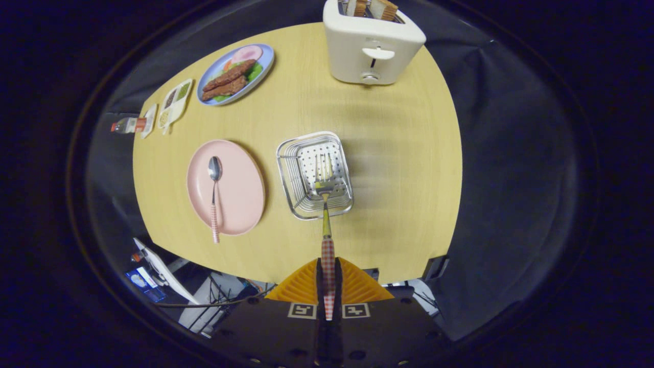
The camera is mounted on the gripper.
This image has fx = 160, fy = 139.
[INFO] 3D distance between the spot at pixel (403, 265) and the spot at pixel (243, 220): 13.4 inches
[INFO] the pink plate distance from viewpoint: 10.7 inches
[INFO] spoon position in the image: (214, 168)
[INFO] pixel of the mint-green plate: mint-green plate not found
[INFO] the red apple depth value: not in this picture
